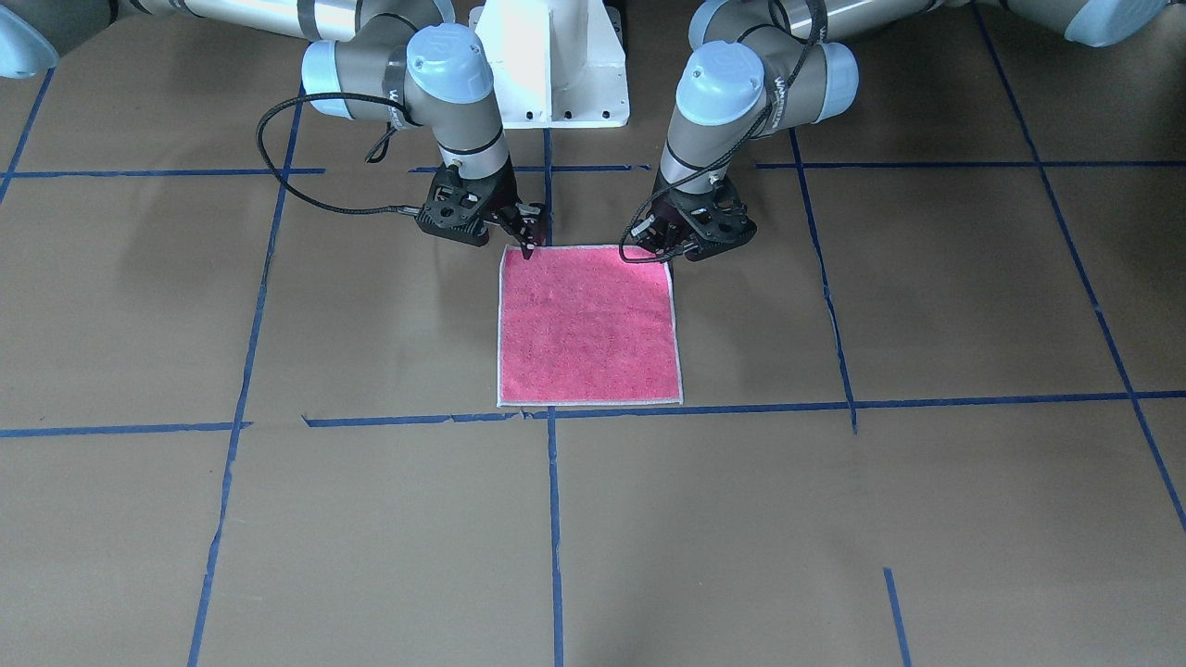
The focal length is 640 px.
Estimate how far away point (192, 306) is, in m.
0.879
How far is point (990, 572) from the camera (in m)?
0.777
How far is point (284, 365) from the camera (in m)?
0.846
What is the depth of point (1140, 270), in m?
0.968
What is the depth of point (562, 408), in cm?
83.6
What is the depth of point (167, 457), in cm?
78.8
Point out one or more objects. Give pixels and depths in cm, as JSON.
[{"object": "pink towel white edge", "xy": [580, 325], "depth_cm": 89.3}]
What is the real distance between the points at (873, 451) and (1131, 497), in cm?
33.0
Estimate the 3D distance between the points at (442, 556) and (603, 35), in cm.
81.3
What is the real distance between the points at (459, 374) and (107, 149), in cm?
66.4
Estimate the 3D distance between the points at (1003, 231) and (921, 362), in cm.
28.7
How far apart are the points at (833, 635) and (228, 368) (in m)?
0.825
